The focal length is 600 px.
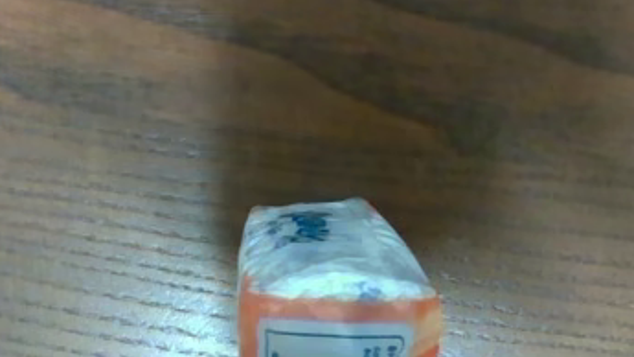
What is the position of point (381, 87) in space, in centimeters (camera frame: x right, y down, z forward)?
(1.2, -1.7, 11.5)

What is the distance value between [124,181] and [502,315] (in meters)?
0.08

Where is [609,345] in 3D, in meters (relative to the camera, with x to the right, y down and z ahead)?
(0.060, 0.034, 0.120)

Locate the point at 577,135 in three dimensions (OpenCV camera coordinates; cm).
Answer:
(5.0, -0.8, 11.4)

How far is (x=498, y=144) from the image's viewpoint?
115 millimetres

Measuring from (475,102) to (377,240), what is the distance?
45 millimetres

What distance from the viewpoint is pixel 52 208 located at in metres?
0.12

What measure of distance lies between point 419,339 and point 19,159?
90mm

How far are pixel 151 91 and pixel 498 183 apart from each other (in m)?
0.07

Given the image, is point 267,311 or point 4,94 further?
point 4,94

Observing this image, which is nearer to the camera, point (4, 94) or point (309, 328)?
point (309, 328)

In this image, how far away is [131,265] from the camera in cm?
12.2

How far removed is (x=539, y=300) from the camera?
4.68 inches

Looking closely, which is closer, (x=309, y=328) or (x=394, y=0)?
(x=309, y=328)

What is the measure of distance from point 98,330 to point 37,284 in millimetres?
16

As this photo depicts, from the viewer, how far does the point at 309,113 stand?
11.6cm

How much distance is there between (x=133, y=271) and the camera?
122 mm

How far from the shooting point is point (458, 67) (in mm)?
114

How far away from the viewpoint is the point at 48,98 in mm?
118

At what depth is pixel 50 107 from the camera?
0.389ft

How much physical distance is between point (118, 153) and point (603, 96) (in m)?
0.09
